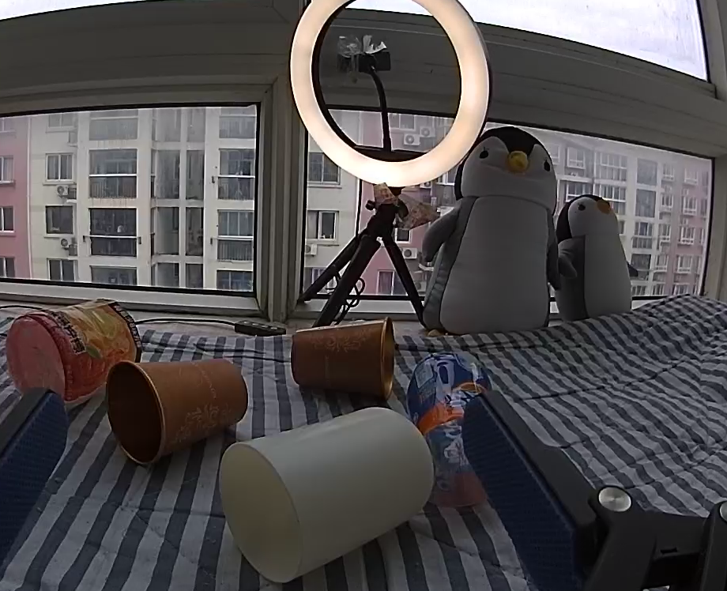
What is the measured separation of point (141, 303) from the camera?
0.656 m

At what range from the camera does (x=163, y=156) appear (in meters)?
0.659

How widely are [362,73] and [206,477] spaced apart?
49.4 centimetres

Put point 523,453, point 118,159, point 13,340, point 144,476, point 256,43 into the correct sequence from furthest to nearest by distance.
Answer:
point 118,159 > point 256,43 > point 13,340 > point 144,476 > point 523,453

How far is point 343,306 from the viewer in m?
0.594

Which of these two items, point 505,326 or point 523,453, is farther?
point 505,326

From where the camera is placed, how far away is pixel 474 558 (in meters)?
0.235

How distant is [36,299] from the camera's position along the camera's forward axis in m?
0.618

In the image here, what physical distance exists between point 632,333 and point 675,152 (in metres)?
0.459

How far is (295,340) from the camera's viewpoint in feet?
1.415

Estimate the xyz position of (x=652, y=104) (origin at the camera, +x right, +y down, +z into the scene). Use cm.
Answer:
(51.8, -30.4, 69.1)

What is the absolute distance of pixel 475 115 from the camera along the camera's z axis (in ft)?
1.547

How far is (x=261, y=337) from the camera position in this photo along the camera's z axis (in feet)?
1.843

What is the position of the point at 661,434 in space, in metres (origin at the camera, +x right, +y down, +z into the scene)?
(0.264, 0.123, 0.354)

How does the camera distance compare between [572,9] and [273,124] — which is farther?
[572,9]

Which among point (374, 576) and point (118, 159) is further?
point (118, 159)

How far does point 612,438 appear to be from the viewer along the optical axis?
1.177 ft

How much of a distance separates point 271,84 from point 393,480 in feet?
1.807

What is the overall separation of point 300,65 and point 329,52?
0.153ft

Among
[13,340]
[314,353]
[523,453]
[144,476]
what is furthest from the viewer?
[314,353]

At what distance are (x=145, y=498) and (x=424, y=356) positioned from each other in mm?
351

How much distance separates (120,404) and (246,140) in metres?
0.476

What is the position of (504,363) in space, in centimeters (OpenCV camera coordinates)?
(15.9, 7.7, 52.7)
